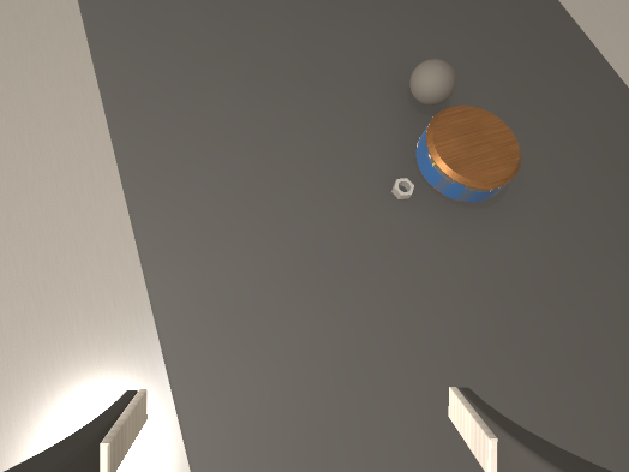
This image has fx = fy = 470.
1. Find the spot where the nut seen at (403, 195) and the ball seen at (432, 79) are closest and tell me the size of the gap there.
8 centimeters
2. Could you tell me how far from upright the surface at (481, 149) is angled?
90°
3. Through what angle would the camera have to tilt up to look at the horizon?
67°
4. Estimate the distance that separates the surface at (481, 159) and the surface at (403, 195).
7 centimeters
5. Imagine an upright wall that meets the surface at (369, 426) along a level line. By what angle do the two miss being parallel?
90°
